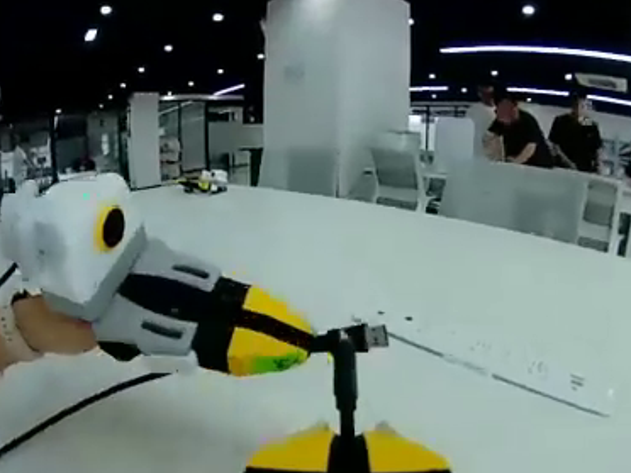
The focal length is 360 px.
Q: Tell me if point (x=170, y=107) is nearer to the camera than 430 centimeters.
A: no
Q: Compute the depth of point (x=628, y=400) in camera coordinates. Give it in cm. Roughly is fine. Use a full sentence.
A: As far as I can tell, point (x=628, y=400) is 20 centimeters from the camera.
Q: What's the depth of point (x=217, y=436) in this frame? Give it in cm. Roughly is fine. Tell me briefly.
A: The photo places point (x=217, y=436) at a depth of 22 centimeters.
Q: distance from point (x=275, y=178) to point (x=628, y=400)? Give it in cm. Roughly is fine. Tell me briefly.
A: Point (x=275, y=178) and point (x=628, y=400) are 345 centimeters apart.
